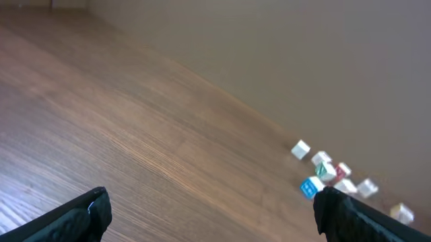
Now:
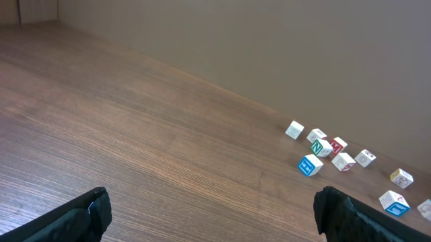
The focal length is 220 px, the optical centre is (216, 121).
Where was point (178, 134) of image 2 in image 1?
[187, 138]
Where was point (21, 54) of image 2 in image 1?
[48, 38]
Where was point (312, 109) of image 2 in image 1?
[320, 132]
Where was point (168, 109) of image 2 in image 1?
[181, 112]
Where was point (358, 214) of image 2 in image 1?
on the gripper
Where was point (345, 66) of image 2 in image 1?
[359, 95]
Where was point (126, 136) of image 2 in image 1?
[137, 132]
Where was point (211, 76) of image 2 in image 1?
[225, 85]
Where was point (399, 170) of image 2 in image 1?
[400, 205]
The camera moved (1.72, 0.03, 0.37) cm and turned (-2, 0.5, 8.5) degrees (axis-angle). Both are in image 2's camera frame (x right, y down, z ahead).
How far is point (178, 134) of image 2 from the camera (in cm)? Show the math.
In image 1: (187, 138)
Lens distortion: small
Without the rotation = (187, 138) rotated by (2, -0.5, -8.5) degrees = (187, 135)
Shift in x = 187 - 178 = 9 px, too small to triangulate
Estimated depth ~ 39.7 cm
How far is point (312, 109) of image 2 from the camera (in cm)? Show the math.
In image 1: (320, 132)
Lens distortion: small
Without the rotation = (320, 132) rotated by (2, -0.5, -8.5) degrees = (318, 109)
Shift in x = 318 - 312 = 6 px, too small to triangulate
Estimated depth ~ 61.9 cm
